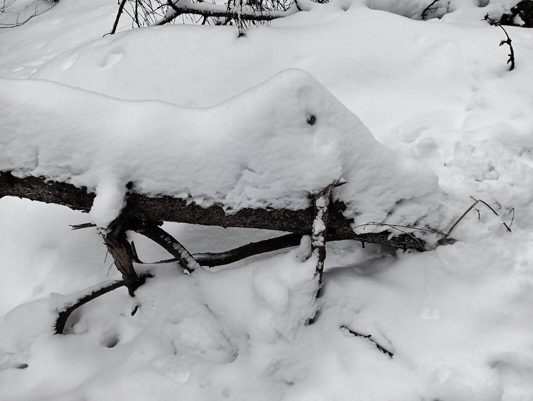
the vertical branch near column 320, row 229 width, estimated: 0.05 m
